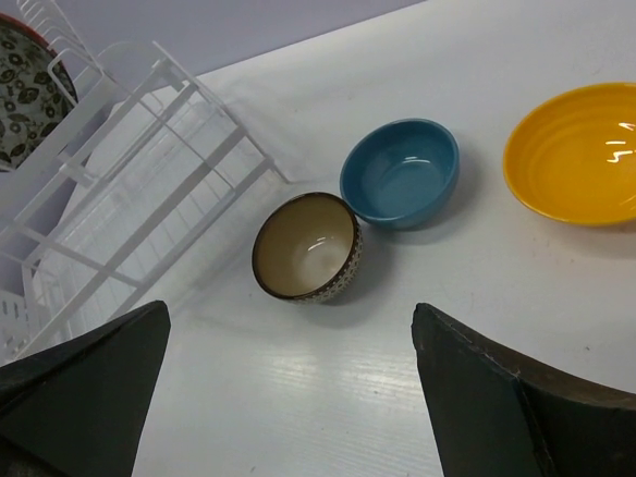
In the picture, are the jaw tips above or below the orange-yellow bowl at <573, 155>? The jaw tips appear below the orange-yellow bowl at <573, 155> in the picture.
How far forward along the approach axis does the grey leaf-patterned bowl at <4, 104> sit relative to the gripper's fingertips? The approach depth from the fingertips to the grey leaf-patterned bowl at <4, 104> is about 8.7 inches.
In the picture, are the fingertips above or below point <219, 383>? The fingertips appear above point <219, 383> in the picture.
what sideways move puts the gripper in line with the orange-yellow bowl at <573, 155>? The left-right offset of the orange-yellow bowl at <573, 155> with respect to the end effector is 9.0 inches right.
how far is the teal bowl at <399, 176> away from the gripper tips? Measured at the fingertips, my distance to the teal bowl at <399, 176> is 13.1 inches.
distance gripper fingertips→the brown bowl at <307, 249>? From the fingertips, the distance to the brown bowl at <307, 249> comes to 12.1 inches.
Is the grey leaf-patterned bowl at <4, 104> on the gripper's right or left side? The grey leaf-patterned bowl at <4, 104> is positioned to the gripper's left.
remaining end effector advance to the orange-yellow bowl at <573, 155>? Along the gripper's pointing direction, the orange-yellow bowl at <573, 155> lies ahead of the fingertips by 8.4 inches.
